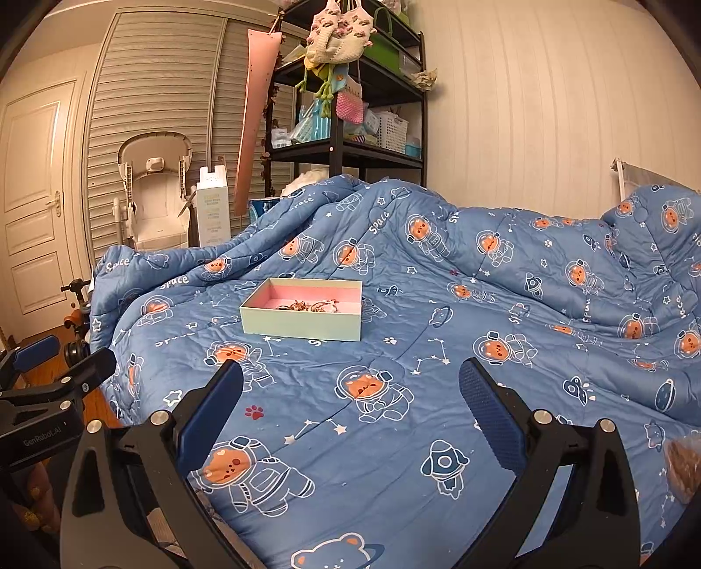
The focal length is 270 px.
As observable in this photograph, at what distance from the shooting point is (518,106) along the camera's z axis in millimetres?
1012

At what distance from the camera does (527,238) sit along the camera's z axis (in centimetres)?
58.2

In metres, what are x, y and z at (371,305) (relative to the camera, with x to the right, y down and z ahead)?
(0.043, 0.046, 0.548)

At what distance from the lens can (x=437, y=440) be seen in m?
0.232

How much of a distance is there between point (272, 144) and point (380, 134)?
532mm

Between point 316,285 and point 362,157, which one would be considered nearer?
point 316,285

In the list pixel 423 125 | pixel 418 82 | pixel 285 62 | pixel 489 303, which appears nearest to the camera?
pixel 489 303

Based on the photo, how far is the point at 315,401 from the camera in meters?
0.292

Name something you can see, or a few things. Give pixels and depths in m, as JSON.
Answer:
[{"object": "shallow pale-green box", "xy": [302, 326], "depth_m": 0.418}, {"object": "blue quilt", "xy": [438, 394], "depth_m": 0.306}]

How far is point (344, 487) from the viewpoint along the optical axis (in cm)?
18.0

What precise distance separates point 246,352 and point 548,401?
42.9 centimetres

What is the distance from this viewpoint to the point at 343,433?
0.806 ft

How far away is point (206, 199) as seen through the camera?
0.781m

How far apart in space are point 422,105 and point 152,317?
1.703 m

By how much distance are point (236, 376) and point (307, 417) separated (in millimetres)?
197

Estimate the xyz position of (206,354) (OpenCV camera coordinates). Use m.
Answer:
(-0.213, 0.107, 0.348)

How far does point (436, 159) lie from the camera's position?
145.1cm

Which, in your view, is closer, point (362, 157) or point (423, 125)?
point (362, 157)
